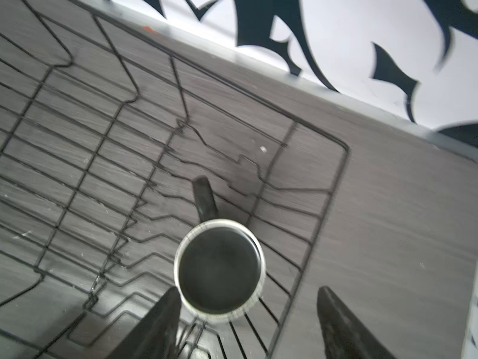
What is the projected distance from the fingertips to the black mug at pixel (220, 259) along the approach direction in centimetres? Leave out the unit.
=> 6.9
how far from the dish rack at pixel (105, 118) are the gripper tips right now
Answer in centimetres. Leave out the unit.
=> 32.8
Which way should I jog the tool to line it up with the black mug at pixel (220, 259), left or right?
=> left
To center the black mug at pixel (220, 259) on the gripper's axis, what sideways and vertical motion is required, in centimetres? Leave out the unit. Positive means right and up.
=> (-3.0, -5.2)
